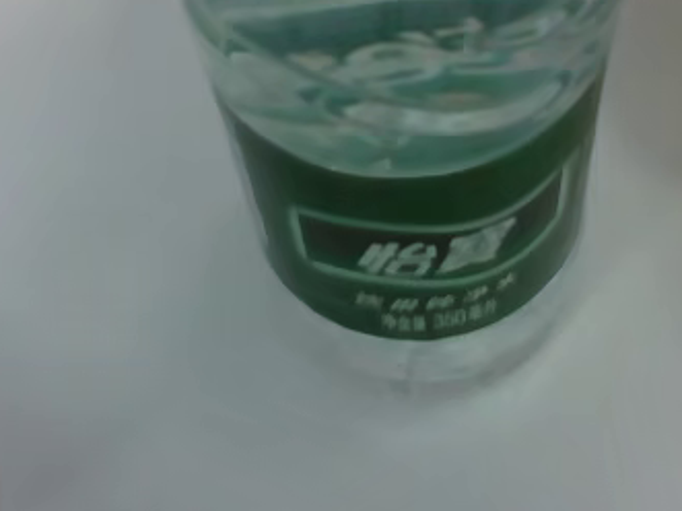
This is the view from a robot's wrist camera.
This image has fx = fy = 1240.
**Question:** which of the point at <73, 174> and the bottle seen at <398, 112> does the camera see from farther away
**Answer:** The point at <73, 174>.

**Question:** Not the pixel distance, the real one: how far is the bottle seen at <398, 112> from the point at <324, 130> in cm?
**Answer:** Around 1.1cm.

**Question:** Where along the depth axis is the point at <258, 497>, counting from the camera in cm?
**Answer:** Around 23.0cm.

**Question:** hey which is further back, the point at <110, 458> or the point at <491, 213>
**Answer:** The point at <110, 458>.

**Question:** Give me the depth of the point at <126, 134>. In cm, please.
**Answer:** Around 27.2cm.

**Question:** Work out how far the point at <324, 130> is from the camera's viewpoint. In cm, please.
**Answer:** Around 15.9cm.

